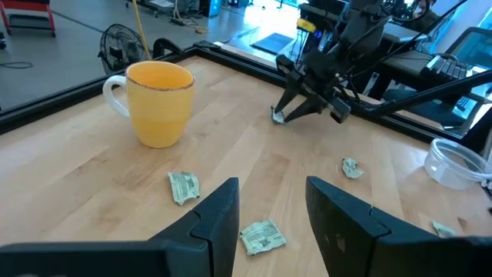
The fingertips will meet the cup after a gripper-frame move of 12.2 cm to the left, 0.8 cm up and 20.1 cm forward.
